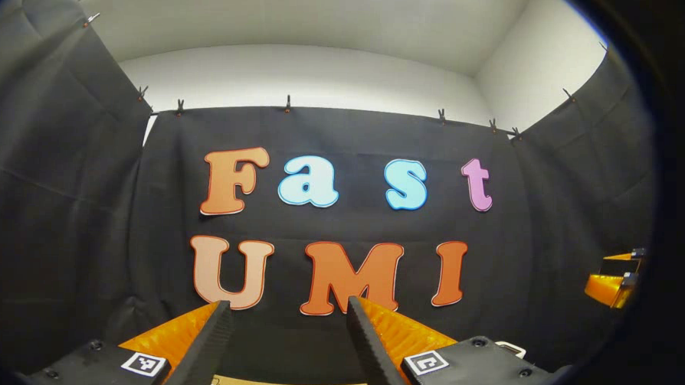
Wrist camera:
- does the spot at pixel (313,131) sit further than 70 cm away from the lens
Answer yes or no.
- Yes.
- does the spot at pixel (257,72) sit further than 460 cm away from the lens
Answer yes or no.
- No.
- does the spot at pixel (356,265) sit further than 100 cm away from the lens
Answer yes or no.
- No.
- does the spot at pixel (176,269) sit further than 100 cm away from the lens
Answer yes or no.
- No.
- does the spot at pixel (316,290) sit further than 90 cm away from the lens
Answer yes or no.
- No.
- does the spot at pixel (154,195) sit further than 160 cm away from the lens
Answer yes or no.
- No.
